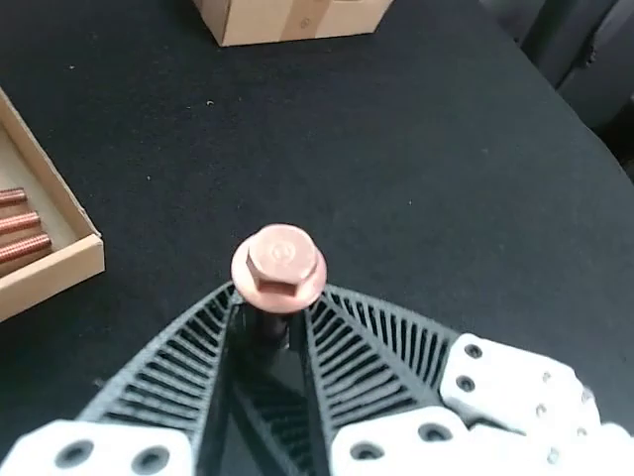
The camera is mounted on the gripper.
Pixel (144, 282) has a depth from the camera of 260 mm.
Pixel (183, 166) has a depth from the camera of 307 mm.
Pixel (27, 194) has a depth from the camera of 267 mm.
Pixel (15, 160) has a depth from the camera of 274 mm.
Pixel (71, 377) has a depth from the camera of 225 mm.
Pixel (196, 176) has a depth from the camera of 306 mm.
